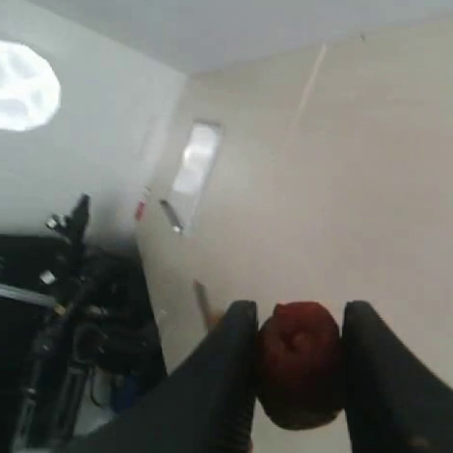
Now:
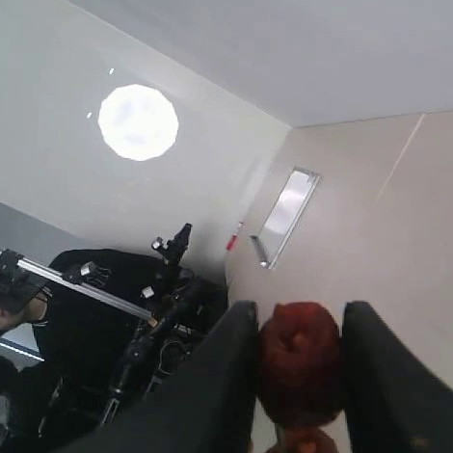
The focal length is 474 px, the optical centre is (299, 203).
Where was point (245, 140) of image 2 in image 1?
[137, 96]
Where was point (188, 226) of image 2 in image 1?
[85, 197]
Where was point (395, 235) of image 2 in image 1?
[312, 179]
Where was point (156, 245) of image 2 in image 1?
[52, 223]
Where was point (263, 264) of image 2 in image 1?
[177, 230]
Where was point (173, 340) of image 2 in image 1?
[87, 325]
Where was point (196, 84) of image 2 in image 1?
[69, 37]
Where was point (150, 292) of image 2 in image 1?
[50, 276]
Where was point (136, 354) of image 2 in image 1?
[45, 346]
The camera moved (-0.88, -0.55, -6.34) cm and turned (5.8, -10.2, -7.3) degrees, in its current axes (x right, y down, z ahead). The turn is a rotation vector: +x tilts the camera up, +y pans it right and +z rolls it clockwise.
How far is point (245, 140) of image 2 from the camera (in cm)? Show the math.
Match in image 1: (137, 96)
Lens distortion: small
With the camera's turn undone = (137, 96) rotated by (-5.8, 10.2, 7.3) degrees = (240, 135)
Parallax in x = 240 - 245 = -5 px, too small to triangulate
Depth by eye: about 210.0 cm
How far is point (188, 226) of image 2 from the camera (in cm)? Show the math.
Match in image 1: (85, 197)
Lens distortion: small
With the camera's turn undone = (85, 197) rotated by (-5.8, 10.2, 7.3) degrees = (179, 224)
Parallax in x = 179 - 188 = -9 px, too small to triangulate
Depth by eye: about 177.1 cm
